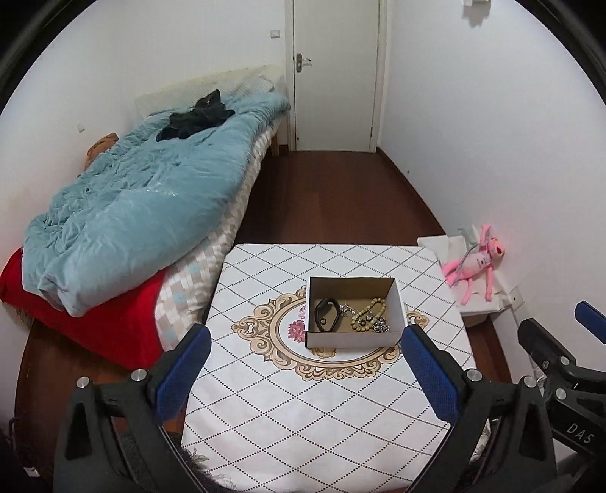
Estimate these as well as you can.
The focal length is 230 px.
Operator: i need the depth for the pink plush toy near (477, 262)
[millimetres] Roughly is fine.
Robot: About 771 mm
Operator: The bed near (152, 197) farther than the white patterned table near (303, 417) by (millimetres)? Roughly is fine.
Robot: About 154 mm
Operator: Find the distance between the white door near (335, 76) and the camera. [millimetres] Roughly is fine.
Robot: About 1635 mm
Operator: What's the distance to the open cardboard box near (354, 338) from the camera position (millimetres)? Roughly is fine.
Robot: About 375 mm
